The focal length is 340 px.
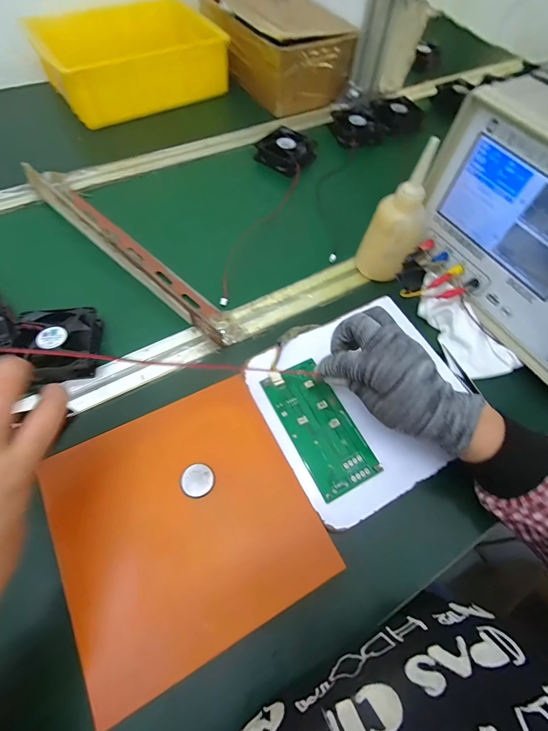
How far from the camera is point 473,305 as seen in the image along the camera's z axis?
41.9 cm

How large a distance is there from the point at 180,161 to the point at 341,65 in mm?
354

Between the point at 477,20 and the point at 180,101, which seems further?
the point at 180,101

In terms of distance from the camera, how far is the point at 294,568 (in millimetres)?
284

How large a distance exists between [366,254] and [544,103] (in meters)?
0.206

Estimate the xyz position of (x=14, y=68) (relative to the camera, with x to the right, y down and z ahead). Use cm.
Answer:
(-49.3, -56.5, 65.1)

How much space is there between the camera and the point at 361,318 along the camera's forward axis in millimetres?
303

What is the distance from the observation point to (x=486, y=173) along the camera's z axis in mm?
349

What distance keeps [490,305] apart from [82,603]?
0.493 meters

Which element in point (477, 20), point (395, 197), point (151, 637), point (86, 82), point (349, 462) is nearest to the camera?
point (151, 637)

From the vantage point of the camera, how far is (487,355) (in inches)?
15.77

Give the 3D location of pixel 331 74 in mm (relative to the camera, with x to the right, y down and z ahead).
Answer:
(105, -527, 621)

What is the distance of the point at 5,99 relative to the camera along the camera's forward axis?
515mm

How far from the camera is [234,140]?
1.888 feet

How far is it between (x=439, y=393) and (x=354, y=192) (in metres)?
0.396

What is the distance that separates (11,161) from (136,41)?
308 mm

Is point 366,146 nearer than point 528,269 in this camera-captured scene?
No

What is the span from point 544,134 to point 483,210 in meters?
0.081

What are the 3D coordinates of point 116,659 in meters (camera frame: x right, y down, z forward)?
(-0.111, 0.207, 0.241)

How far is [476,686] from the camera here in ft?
0.624

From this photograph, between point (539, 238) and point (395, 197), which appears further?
point (395, 197)

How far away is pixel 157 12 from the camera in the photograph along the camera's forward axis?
0.634 metres

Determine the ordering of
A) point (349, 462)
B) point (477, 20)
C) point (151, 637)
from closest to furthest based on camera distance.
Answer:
point (151, 637) → point (349, 462) → point (477, 20)
